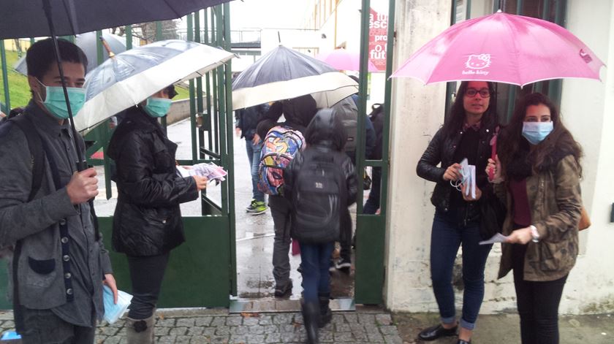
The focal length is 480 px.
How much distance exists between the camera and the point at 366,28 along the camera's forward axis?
3.65 metres

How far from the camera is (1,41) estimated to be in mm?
3510

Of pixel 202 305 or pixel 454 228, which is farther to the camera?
pixel 202 305

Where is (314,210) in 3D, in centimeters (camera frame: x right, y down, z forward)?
(5, 27, 338)

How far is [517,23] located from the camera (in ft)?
8.30

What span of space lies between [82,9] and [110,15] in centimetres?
12

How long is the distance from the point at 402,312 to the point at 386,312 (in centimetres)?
13

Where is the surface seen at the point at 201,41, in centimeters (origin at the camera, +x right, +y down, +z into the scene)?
(-87, -108, 393)

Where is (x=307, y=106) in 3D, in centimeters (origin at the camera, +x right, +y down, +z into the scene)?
(0, -59, 437)

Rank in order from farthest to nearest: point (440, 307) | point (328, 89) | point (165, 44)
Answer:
point (328, 89) > point (440, 307) > point (165, 44)

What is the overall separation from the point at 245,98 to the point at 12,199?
8.07 ft

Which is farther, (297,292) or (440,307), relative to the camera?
(297,292)

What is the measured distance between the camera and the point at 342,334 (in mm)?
3619

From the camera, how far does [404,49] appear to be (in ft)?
11.8

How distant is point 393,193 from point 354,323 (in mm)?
1084

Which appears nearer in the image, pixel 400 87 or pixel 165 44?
pixel 165 44

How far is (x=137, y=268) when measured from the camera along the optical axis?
285 centimetres

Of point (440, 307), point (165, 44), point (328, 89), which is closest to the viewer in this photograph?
point (165, 44)

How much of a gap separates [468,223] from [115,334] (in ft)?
8.81

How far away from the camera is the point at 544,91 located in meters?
3.93

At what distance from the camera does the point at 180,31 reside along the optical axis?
4.38 metres

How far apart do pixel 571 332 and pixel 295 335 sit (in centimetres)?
218

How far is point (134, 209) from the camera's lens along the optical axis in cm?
278
